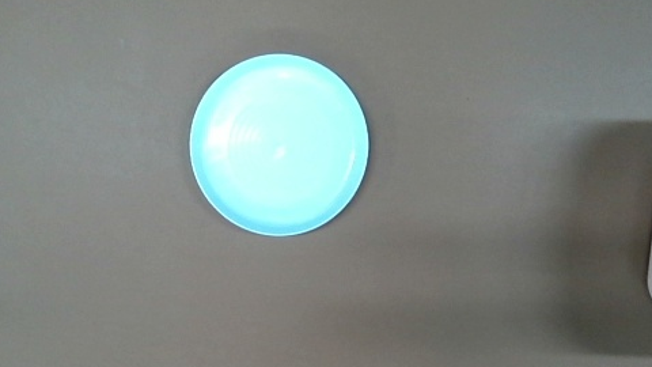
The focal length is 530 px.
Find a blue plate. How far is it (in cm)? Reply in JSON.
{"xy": [277, 143], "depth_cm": 55.8}
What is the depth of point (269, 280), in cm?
58.5
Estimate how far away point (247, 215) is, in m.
0.567
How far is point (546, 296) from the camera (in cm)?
58.1
